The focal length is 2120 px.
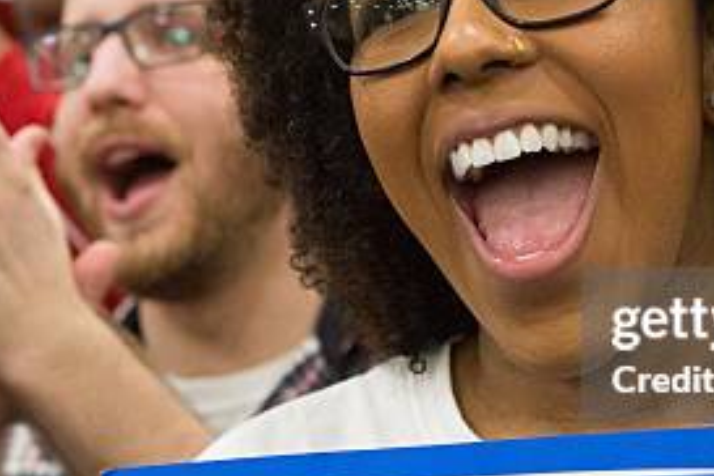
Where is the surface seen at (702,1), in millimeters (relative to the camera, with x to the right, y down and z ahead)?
(231, -158, 1406)

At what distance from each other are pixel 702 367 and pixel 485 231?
25cm

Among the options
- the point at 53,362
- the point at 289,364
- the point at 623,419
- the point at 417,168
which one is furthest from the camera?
the point at 289,364

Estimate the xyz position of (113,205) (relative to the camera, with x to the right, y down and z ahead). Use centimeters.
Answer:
(-28, -4, 242)

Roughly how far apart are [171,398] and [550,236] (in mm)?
641

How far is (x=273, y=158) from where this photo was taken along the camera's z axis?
1.63 meters

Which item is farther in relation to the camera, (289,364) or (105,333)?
(289,364)

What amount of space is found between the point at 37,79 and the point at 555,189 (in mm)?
1252

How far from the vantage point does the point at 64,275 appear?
1.88 m

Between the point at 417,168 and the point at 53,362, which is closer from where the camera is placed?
the point at 417,168

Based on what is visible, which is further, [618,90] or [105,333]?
[105,333]

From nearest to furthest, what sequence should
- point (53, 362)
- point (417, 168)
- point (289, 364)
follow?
point (417, 168) < point (53, 362) < point (289, 364)

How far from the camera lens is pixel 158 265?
7.93ft

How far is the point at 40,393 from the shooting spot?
181 centimetres

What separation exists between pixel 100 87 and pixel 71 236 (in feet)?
0.56

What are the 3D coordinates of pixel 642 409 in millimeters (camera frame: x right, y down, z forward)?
(155, 93, 1151)

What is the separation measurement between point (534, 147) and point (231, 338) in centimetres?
113

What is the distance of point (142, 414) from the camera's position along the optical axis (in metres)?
1.84

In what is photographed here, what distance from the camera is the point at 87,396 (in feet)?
6.01

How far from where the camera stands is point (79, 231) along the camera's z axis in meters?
2.48

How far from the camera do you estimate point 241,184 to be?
96.0 inches

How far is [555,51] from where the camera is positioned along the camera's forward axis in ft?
4.32

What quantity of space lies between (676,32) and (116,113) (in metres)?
1.15
